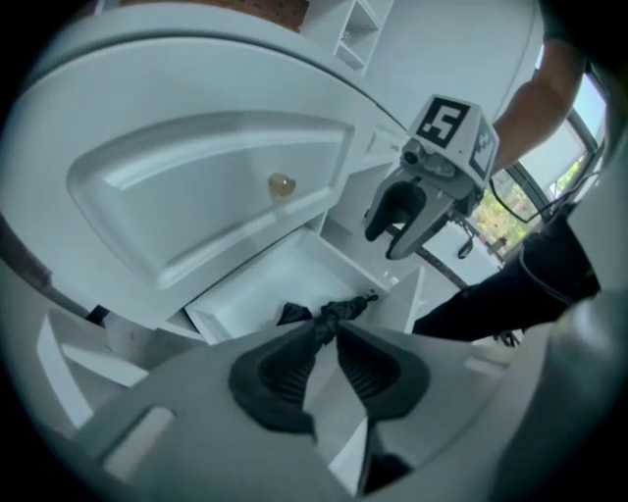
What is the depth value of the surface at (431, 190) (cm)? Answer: 12.7 cm.
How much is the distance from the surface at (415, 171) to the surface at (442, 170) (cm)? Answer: 3.5 cm.
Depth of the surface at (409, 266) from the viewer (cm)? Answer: 119.2 cm.
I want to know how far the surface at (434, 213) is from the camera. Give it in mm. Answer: 121 mm.
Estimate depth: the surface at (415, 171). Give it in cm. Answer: 14.3 cm.
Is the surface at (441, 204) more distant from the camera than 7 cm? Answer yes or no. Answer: Yes.
